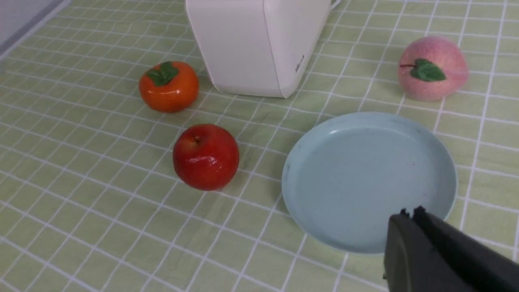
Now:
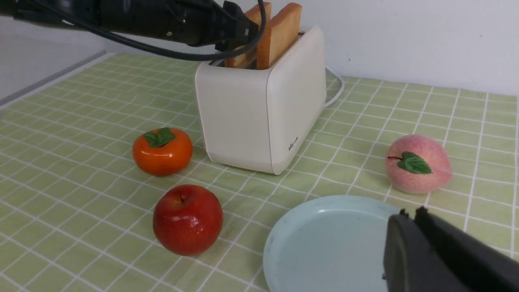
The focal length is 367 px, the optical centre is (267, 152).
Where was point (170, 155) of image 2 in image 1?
[177, 91]
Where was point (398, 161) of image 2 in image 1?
[411, 69]
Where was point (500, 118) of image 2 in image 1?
out of view
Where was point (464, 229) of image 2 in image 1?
[481, 132]
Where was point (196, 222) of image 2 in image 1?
[214, 161]
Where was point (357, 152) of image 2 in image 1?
[368, 60]
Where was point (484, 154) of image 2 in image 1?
[504, 45]
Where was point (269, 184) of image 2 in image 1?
[280, 108]
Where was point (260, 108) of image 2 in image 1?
[259, 33]
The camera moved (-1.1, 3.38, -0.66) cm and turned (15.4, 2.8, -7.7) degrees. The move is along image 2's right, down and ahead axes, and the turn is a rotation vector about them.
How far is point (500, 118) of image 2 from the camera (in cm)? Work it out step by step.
In image 1: out of view, so can't triangulate
Depth ≈ 61.0 cm
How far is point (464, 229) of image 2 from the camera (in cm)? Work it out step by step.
In image 1: (481, 132)
Lens distortion: small
Corrected for the turn = (481, 132) rotated by (-15.4, -2.8, 7.7) degrees = (458, 259)
Shift in y = 259 − 229 = 30 px
Pixels from centre = 259 − 152 = 107 px
Depth = (focal length × move down − pixels from centre × move ahead) / shift = (367 × 3.38 − 107 × (-0.66)) / 30 = (1240.46 − (-70.62)) / 30 = 1311.08 / 30 = 43.7 cm
